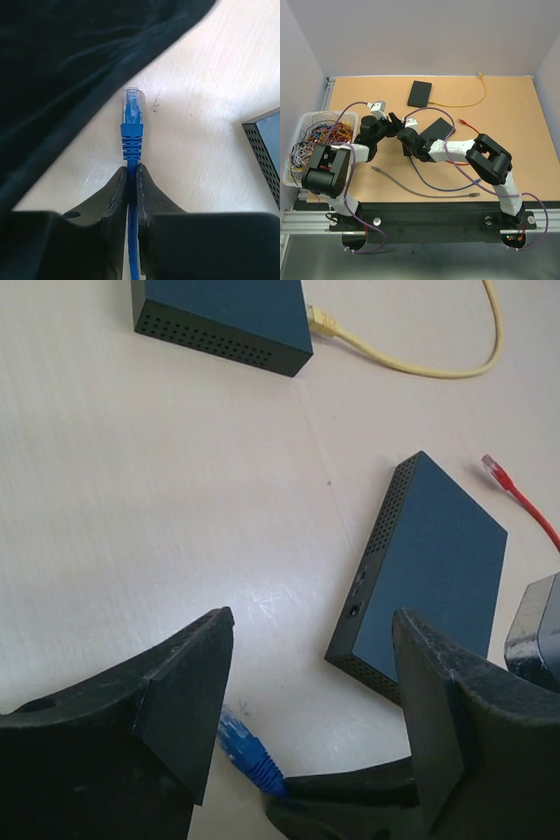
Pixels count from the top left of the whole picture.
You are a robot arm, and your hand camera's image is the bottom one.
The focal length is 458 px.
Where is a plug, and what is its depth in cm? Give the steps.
Pixel: (245, 747)
Opposite edges: (237, 767), (262, 743)
Apparent size = sqrt((262 - 237)^2 + (767 - 743)^2) = 35 px
Actual size: about 1.4 cm
Distance from the camera = focal length * actual size / apparent size = 458 * 1.4 / 35 = 18.3 cm
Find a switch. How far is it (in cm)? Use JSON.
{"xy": [432, 571], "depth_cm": 28.5}
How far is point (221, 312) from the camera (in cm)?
24.4
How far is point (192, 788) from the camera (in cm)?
10.6
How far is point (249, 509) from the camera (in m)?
0.249
